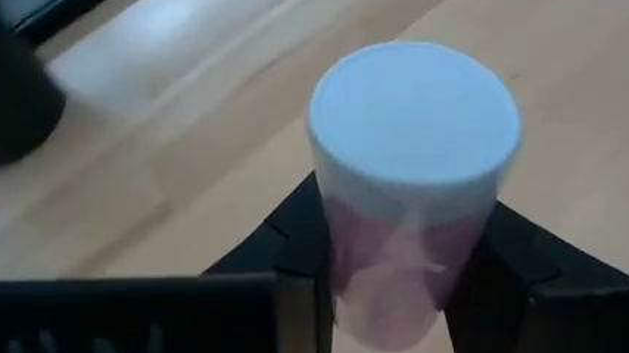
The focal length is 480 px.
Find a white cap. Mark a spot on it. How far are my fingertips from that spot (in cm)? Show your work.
Where the fingertips would meet: pixel (387, 196), depth ≈ 11.0 cm
White cap: pixel (413, 175), depth ≈ 5.5 cm
Ahead = object depth − fingertip depth = 5.5 − 11.0 = -5.5 cm
Right of the fingertips ≈ -0.2 cm
Down from the fingertips ≈ -1.2 cm
Distance = √(ahead² + right² + down²) = √((-5.5)² + (-0.2)² + (-1.2)²) = 5.6 cm
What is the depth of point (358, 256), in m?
0.07
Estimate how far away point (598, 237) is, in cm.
20.1
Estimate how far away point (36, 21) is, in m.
0.40
